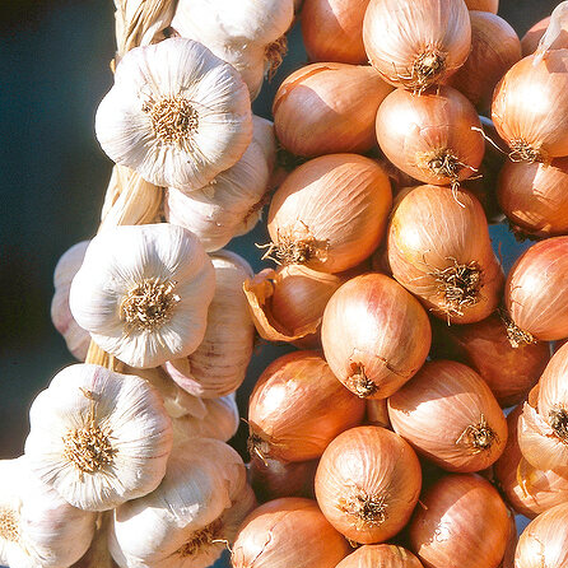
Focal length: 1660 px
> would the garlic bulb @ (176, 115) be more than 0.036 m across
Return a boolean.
True
